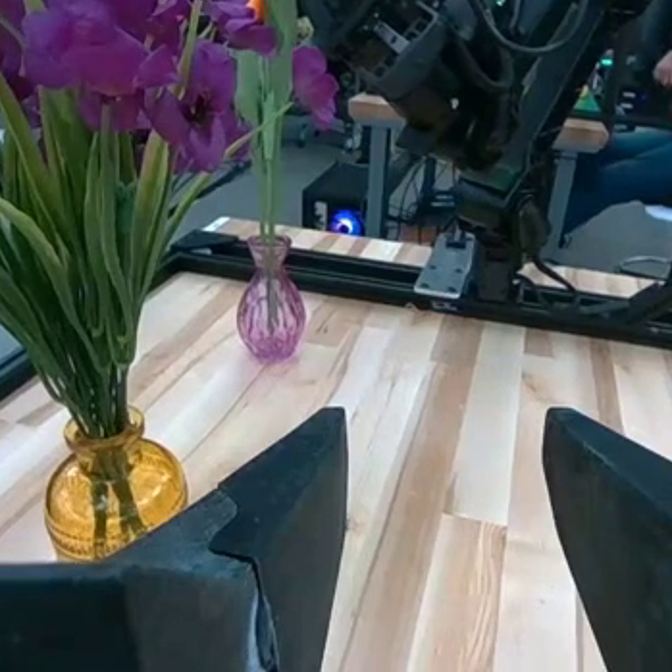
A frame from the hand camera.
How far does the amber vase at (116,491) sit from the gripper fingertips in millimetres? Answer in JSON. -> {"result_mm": 230}
